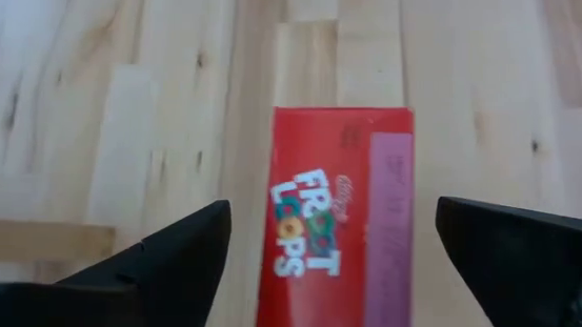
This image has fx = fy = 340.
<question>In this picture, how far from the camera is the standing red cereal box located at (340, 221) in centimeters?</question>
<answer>Approx. 9.1 centimeters.</answer>
